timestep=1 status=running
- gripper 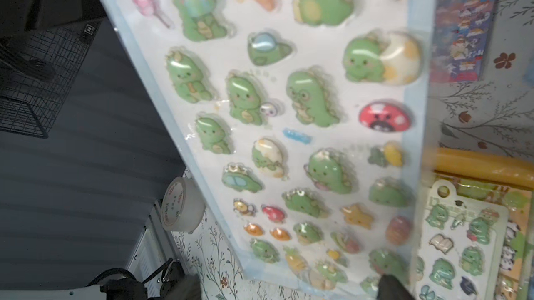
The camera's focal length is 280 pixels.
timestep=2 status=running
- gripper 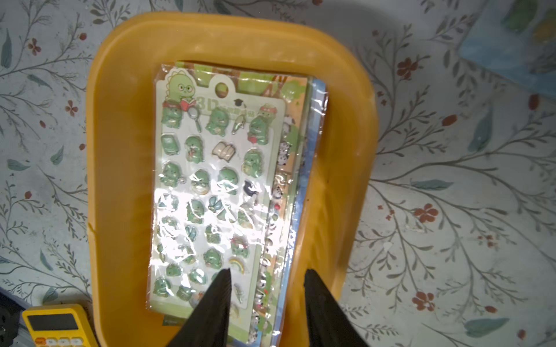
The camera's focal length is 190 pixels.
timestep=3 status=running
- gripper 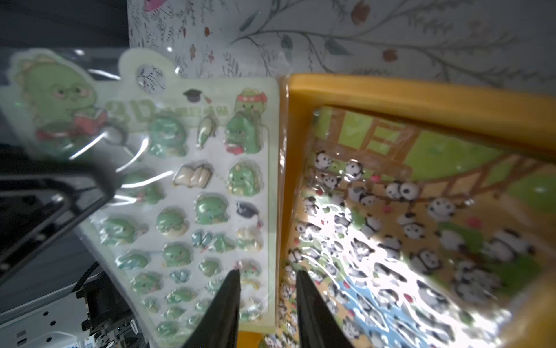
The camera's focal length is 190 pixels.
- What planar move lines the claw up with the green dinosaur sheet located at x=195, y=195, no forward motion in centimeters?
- left 3.7 centimetres / up 3.4 centimetres
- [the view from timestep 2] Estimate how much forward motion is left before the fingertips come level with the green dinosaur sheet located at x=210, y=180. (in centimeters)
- 5.9 centimetres
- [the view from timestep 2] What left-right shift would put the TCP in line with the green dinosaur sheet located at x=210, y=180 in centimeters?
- left 4.3 centimetres
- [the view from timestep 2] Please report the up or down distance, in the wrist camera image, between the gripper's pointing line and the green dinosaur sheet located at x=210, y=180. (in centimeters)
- up 1.9 centimetres
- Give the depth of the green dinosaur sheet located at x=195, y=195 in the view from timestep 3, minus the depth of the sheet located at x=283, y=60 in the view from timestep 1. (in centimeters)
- 2.0 centimetres
